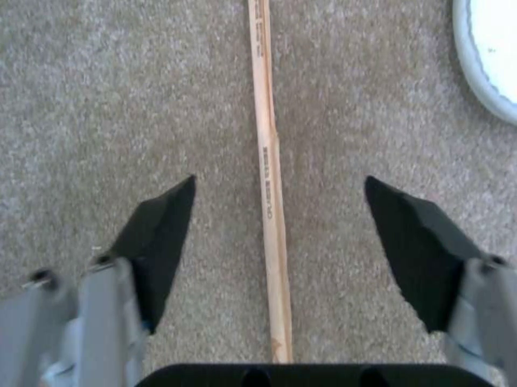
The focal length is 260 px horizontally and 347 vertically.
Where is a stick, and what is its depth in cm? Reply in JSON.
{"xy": [270, 183], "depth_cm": 17.4}
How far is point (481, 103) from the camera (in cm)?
19.5
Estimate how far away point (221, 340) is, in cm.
18.6
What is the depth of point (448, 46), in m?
0.197
